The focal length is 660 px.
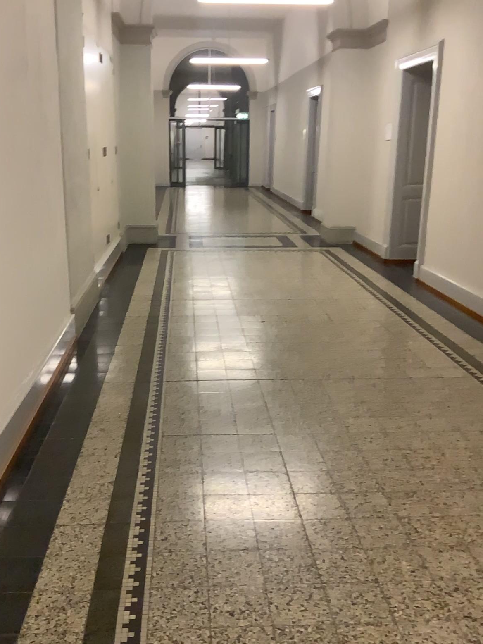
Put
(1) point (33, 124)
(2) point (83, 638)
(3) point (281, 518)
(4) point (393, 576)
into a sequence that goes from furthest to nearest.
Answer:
(1) point (33, 124), (3) point (281, 518), (4) point (393, 576), (2) point (83, 638)

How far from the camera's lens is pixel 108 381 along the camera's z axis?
4.19 metres

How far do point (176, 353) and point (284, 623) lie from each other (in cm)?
272

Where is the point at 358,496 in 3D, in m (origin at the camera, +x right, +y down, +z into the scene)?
(0.51, 0.76, 2.92)

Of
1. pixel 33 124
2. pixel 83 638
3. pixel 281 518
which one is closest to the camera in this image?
pixel 83 638

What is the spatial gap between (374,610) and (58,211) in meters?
3.30

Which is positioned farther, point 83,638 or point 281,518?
point 281,518

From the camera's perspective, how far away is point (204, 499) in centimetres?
287

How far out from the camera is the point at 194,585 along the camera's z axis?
7.59ft

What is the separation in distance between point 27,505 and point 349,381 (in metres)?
2.21

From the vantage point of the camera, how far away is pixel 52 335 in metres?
4.32

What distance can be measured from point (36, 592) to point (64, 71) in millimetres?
3722

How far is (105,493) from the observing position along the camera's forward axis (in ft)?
9.48

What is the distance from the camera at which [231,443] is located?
3397 mm

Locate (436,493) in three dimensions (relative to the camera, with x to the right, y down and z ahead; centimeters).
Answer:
(86, 75, 296)

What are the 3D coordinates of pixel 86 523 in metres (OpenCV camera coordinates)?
(-0.62, 0.81, 2.65)

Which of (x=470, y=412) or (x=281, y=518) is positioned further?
(x=470, y=412)

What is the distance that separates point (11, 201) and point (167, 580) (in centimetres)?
196

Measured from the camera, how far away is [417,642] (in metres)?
2.10

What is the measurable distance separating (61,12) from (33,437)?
2959mm

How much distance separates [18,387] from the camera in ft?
11.1

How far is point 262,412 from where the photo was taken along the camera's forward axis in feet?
12.4

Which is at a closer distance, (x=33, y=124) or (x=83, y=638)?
(x=83, y=638)
